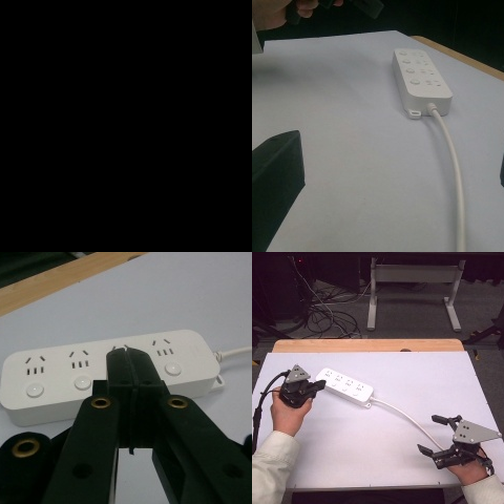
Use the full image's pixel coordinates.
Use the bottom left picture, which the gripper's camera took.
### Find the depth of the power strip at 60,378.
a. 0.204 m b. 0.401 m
a

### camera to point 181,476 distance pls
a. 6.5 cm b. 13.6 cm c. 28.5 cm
a

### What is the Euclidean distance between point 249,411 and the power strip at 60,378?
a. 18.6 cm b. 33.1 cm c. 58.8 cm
a

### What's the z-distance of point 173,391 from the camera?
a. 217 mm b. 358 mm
a

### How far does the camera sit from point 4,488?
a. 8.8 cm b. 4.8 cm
b

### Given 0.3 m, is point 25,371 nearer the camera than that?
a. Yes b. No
a

